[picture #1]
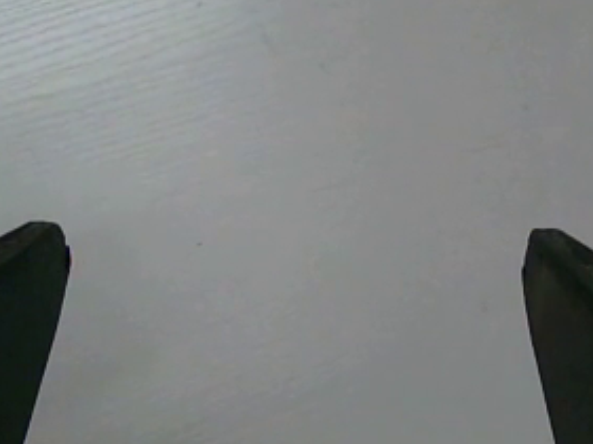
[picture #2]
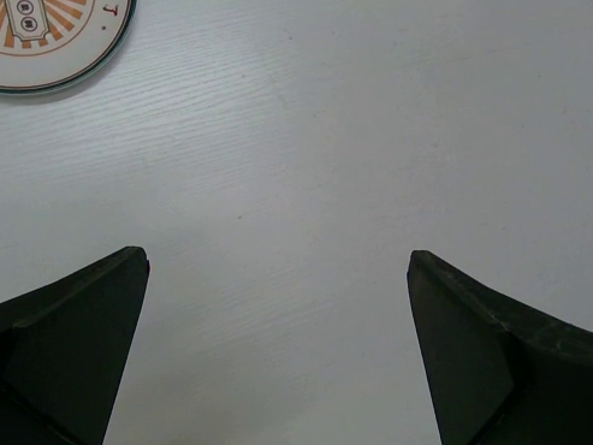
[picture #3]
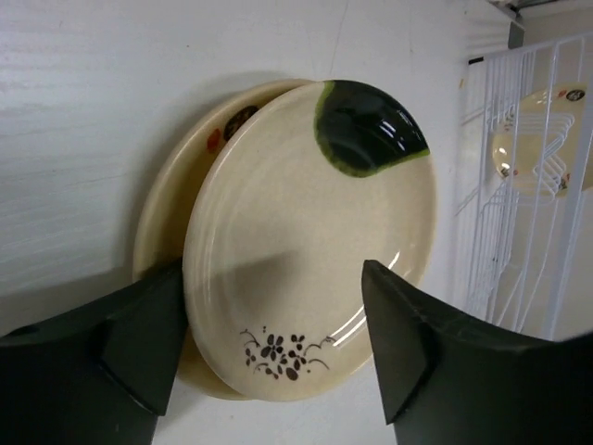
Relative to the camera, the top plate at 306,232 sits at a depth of 0.177 m.
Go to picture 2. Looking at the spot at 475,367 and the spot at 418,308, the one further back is the spot at 418,308.
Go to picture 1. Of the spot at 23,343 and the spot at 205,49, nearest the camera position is the spot at 23,343.
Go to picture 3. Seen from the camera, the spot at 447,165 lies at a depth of 0.394 m.
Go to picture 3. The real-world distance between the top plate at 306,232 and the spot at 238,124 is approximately 0.062 m.
